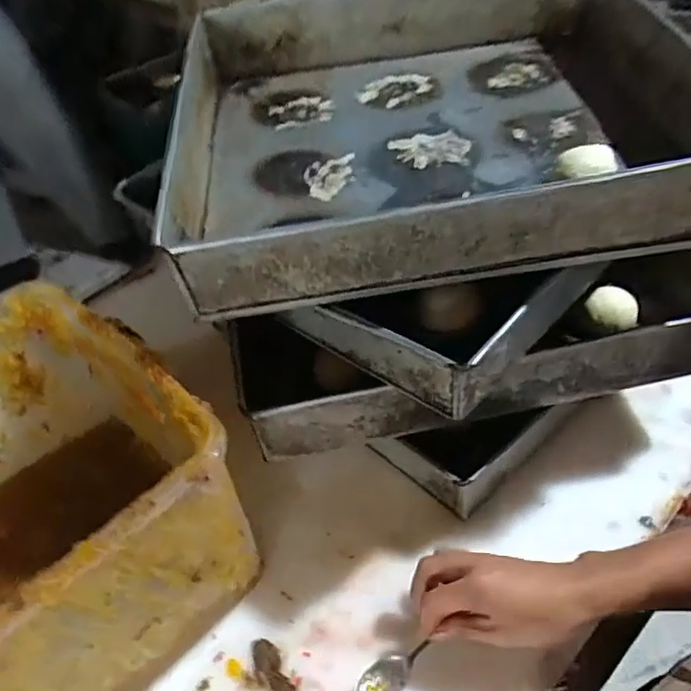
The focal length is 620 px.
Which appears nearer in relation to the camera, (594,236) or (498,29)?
(594,236)

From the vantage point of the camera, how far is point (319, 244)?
1.384 feet

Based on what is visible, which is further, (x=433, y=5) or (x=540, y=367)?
(x=433, y=5)

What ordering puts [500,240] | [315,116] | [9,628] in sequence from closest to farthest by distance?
[9,628] < [500,240] < [315,116]

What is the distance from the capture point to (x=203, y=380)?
74.0cm

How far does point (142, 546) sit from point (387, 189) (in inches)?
14.03

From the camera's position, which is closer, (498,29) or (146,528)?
(146,528)

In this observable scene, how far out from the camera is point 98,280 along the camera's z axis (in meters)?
2.540

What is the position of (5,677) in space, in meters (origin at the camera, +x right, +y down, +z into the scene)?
(-0.199, 0.195, 0.342)

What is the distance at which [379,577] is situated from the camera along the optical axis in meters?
0.507

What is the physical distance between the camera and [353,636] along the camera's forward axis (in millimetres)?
465

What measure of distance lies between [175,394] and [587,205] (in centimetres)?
30.2

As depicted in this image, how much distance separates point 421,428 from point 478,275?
0.466ft

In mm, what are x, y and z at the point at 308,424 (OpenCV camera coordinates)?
(-29, 65, 492)

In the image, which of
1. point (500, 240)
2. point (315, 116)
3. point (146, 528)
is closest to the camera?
point (146, 528)

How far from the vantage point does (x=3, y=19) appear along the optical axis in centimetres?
171.2

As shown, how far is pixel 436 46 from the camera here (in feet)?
2.332

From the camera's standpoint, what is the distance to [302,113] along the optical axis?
0.671 meters

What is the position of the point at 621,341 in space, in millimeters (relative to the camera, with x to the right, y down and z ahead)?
(218, -1, 484)

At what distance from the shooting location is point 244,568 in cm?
47.9

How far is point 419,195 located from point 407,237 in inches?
5.70

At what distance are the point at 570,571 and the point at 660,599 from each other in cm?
6.1
